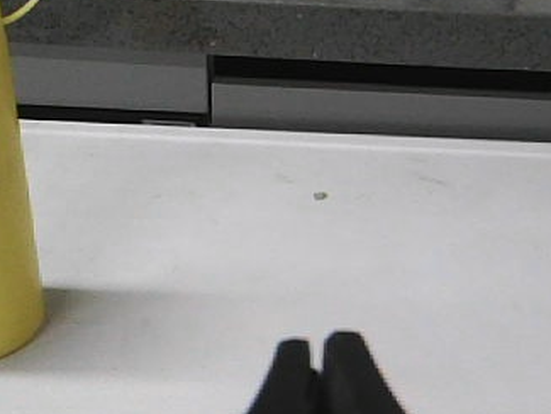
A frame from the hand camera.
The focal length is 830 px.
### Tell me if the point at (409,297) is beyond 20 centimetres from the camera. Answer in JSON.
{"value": true}

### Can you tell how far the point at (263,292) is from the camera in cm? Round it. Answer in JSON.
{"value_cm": 43}

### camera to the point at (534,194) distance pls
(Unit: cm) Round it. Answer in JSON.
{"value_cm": 52}

